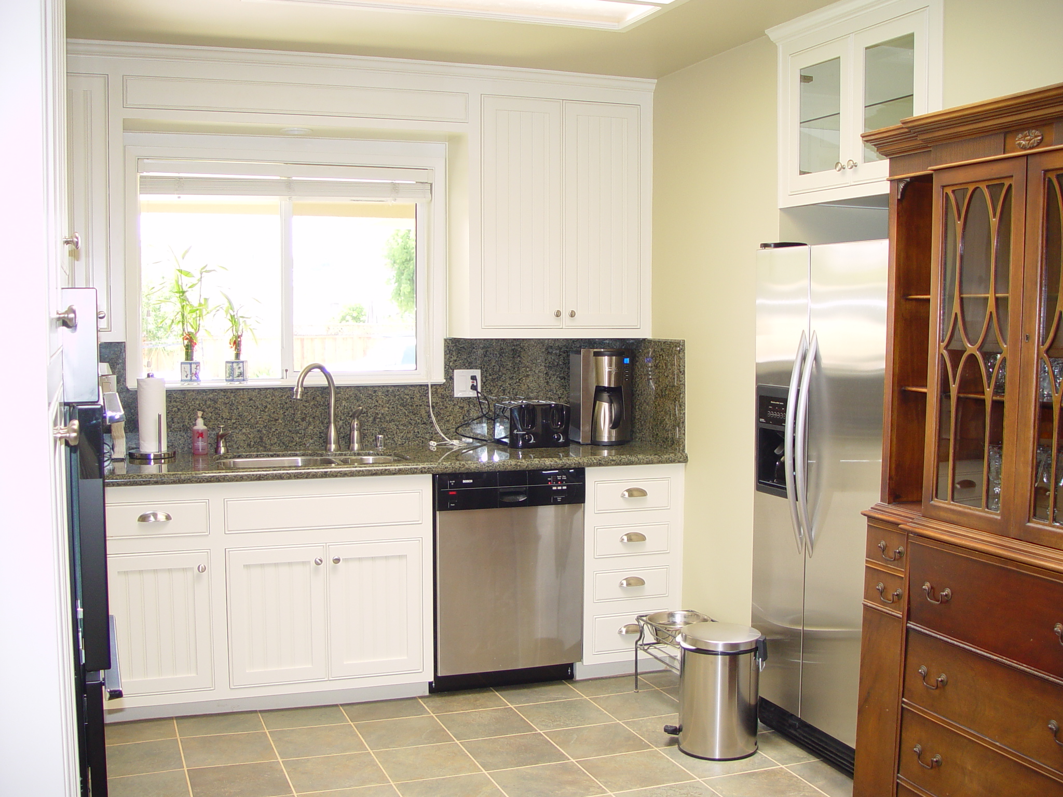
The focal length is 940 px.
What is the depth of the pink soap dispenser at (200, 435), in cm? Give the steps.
Edge pixels: (199, 410), (200, 455)
Real size: about 17.8 cm
Apparent size = sqrt((200 - 199)^2 + (455 - 410)^2) = 45 px
Distance from the camera = focal length * real size / apparent size = 940 * 17.8 / 45 = 371.8 cm
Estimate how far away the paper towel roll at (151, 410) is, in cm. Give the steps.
Edge pixels: (151, 376), (152, 453)
Real size: about 29.4 cm
Apparent size = sqrt((152 - 151)^2 + (453 - 376)^2) = 77 px
Distance from the camera = focal length * real size / apparent size = 940 * 29.4 / 77 = 358.9 cm
